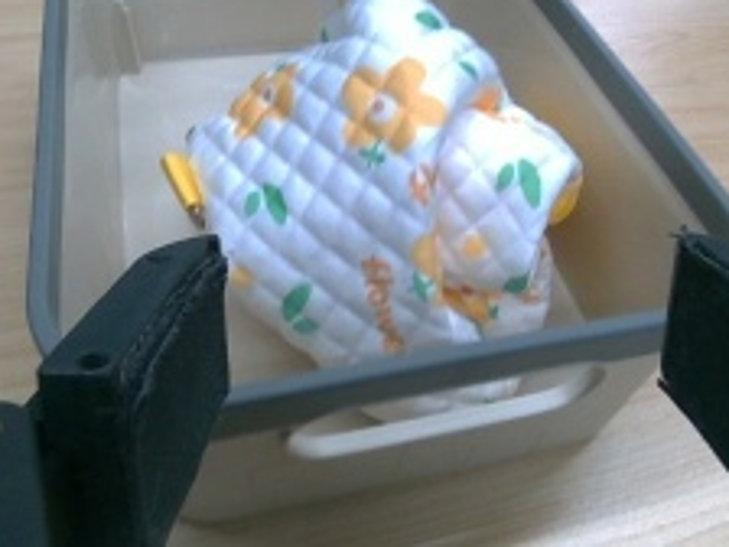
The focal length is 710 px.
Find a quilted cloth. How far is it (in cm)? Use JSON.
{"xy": [392, 183], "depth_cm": 18.9}
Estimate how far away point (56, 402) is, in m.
0.067
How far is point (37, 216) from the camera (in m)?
0.177
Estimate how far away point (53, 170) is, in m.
0.189
